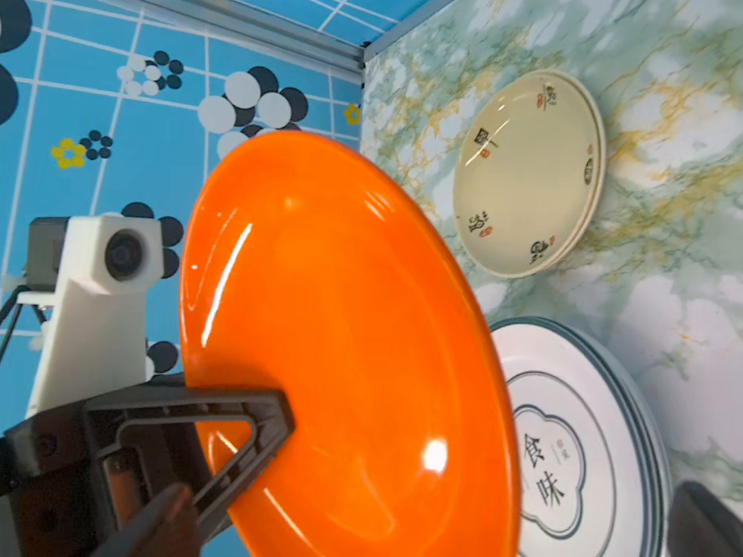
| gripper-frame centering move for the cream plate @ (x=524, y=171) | Right: 81 millimeters, down: 58 millimeters |
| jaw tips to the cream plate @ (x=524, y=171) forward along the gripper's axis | 318 millimeters |
